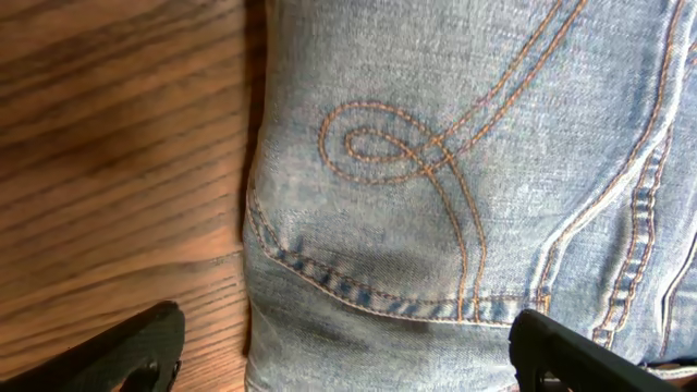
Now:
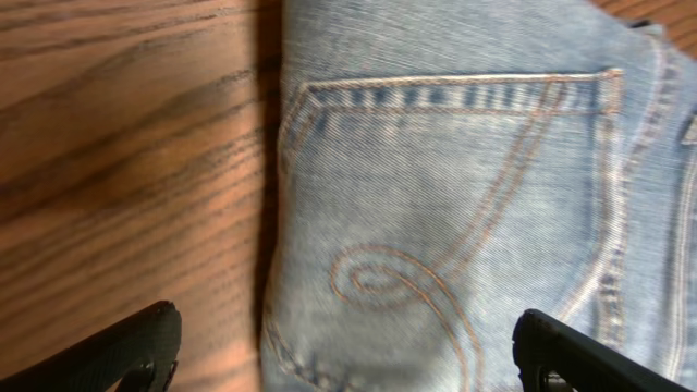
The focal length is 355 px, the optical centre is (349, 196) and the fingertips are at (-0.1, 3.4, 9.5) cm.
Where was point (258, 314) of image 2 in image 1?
[243, 196]
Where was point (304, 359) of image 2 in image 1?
[288, 242]
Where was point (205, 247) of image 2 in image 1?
[186, 113]
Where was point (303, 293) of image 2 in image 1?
[288, 160]
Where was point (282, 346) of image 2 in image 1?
[265, 226]
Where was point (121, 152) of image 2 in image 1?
out of view
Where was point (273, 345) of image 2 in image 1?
[256, 226]
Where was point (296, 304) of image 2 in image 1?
[281, 174]
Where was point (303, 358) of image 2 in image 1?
[287, 241]
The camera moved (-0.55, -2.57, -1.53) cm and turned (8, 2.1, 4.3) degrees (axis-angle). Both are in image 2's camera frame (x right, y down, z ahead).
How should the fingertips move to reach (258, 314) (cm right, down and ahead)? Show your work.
Match in image 1: (243, 196)
Lens distortion: small
Without the rotation = (243, 196) rotated by (-8, -2.1, -4.3) degrees = (230, 255)
Shift in y = 255 - 314 = -59 px
Pixels from centre = 255 - 196 = 59 px
Depth = (focal length * move down - pixels from centre * move ahead) / shift = (355 * (-2.57) - 59 * (-1.53)) / (-59) = (-912.35 - (-90.27)) / (-59) = -822.08 / (-59) = 13.9 cm
Right of the camera = (x - centre x) * depth / focal length = (258 - 349) * 13.9 / 355 = -3.6 cm
Down from the camera = (y - centre y) * depth / focal length = (314 - 196) * 13.9 / 355 = 4.6 cm
From the fingertips = (right, down, depth) - fingertips = (-3.6, 4.6, 13.9) - (-0.1, 3.4, 9.5) = (-3.5, 1.2, 4.4) cm
Would closing now pinch that exact spot? no
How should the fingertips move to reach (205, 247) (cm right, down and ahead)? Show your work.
Match in image 1: (186, 113)
Lens distortion: small
Without the rotation = (186, 113) rotated by (-8, -2.1, -4.3) degrees = (170, 176)
Shift in y = 176 - 247 = -71 px
Pixels from centre = 176 - 196 = -20 px
Depth = (focal length * move down - pixels from centre * move ahead) / shift = (355 * (-2.57) - (-20) * (-1.53)) / (-71) = (-912.35 - 30.6) / (-71) = -942.95 / (-71) = 13.3 cm
Right of the camera = (x - centre x) * depth / focal length = (205 - 349) * 13.3 / 355 = -5.4 cm
Down from the camera = (y - centre y) * depth / focal length = (247 - 196) * 13.3 / 355 = 1.9 cm
From the fingertips = (right, down, depth) - fingertips = (-5.4, 1.9, 13.3) - (-0.1, 3.4, 9.5) = (-5.3, -1.5, 3.8) cm
Would closing now pinch that exact spot? no
